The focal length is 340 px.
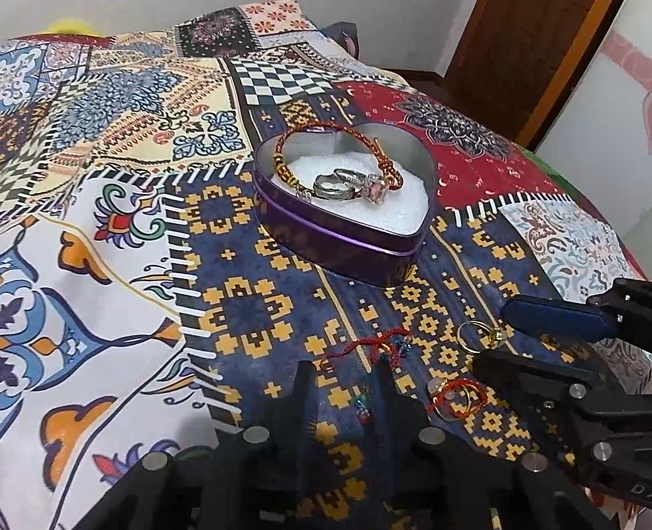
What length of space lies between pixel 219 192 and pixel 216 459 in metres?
0.16

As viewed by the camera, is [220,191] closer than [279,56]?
Yes

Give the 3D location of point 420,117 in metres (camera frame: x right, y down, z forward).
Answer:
(0.080, -0.129, 0.265)

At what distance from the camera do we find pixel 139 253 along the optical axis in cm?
15.3

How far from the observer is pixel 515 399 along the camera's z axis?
114mm

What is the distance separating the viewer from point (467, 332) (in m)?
0.15

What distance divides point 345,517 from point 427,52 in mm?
2266

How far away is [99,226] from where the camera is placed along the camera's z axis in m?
0.14

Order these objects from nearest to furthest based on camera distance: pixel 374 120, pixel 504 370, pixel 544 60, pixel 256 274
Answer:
pixel 504 370 < pixel 256 274 < pixel 374 120 < pixel 544 60

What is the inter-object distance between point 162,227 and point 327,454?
0.14 metres

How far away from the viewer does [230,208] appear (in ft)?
0.61

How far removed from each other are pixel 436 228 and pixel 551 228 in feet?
0.28

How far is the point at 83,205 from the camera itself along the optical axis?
0.14m

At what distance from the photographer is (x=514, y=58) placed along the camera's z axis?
133.5cm

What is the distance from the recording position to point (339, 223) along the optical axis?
14.3 centimetres

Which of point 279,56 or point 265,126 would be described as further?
point 279,56

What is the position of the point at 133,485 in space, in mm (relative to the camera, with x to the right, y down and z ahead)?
(-46, 50, 56)
